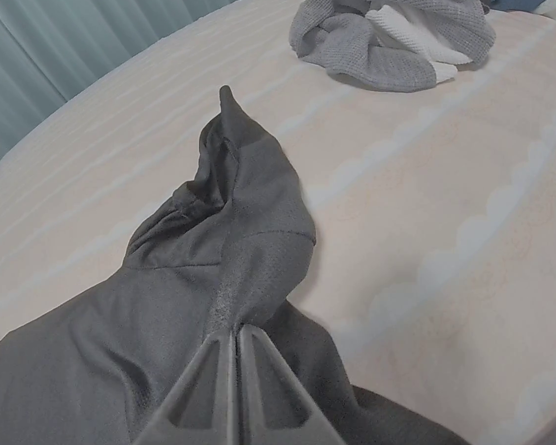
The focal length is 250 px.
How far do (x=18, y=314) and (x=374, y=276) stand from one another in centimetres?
30.4

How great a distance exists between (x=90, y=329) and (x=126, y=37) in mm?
1343

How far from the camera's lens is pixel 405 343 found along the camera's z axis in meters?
0.104

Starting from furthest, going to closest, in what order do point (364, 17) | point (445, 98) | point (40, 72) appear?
point (40, 72) → point (364, 17) → point (445, 98)

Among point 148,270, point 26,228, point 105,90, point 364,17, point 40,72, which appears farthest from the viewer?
point 40,72

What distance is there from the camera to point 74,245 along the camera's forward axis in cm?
19.4

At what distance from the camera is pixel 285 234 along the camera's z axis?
0.406 feet

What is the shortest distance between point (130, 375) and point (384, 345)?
0.411 feet

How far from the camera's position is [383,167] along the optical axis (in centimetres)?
15.6

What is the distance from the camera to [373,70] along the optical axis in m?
0.197

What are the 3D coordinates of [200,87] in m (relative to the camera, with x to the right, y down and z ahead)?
(-0.100, -0.182, 0.304)

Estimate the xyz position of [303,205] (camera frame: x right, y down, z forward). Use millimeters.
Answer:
(15, -9, 146)

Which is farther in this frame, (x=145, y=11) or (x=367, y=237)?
(x=145, y=11)

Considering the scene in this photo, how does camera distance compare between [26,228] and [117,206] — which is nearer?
[117,206]

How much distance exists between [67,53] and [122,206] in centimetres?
129.7

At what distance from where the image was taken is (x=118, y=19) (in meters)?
0.804

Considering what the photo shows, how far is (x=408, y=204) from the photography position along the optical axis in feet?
0.455

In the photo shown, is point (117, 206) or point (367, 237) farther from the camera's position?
point (117, 206)

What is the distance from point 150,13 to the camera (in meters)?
0.852

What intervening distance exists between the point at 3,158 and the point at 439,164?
4.670ft

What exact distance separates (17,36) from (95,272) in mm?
1441

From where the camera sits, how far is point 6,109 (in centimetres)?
78.6

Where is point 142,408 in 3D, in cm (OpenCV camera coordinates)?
(-6.2, 9.4, 9.9)
